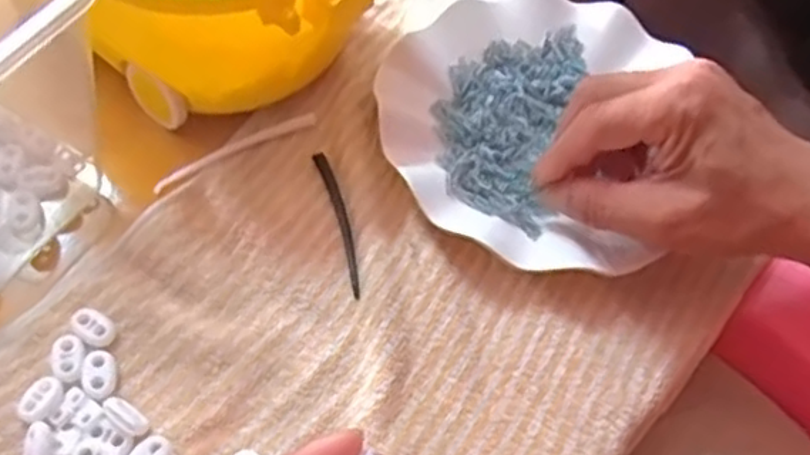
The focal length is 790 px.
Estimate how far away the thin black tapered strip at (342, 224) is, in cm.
40.6
